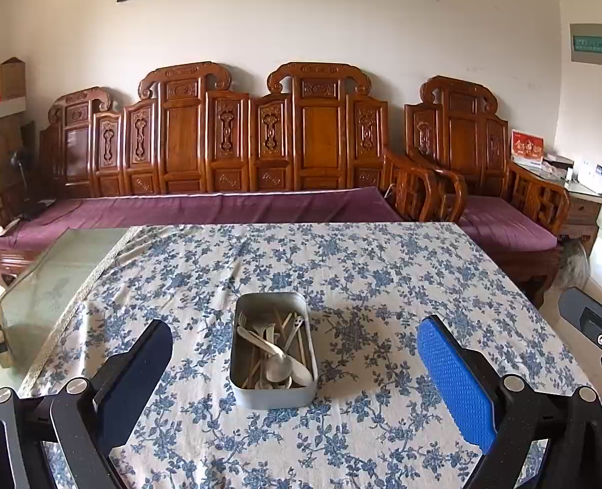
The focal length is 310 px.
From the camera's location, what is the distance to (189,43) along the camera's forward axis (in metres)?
1.266

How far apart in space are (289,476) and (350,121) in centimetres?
146.7

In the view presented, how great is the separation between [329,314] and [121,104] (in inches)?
63.33

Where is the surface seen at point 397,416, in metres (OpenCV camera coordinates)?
(0.141, 0.249, 0.379)

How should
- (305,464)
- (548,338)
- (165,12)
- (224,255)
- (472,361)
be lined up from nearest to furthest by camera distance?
(472,361) → (305,464) → (548,338) → (224,255) → (165,12)

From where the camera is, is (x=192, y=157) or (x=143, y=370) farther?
(x=192, y=157)

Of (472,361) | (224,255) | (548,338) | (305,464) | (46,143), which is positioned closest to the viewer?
(472,361)

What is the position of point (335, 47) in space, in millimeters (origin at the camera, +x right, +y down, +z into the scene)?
(181, -1002, 1318)

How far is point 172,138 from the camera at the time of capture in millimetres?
1414

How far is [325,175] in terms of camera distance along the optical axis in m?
1.501

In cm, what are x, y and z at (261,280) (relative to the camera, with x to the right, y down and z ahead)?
(-8.7, 8.0, 66.8)

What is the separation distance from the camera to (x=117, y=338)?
484 millimetres

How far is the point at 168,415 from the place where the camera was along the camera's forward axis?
0.365 metres

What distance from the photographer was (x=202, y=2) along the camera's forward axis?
1163 millimetres

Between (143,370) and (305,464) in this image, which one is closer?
(143,370)

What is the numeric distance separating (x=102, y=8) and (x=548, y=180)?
2656 mm

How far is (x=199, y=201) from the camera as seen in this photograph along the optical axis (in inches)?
53.54

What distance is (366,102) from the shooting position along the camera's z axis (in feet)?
4.596

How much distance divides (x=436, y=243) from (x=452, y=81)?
44.29 inches

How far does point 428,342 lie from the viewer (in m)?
0.106

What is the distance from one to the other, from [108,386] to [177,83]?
162.7cm

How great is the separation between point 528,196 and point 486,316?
1201 millimetres

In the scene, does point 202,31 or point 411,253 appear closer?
point 411,253
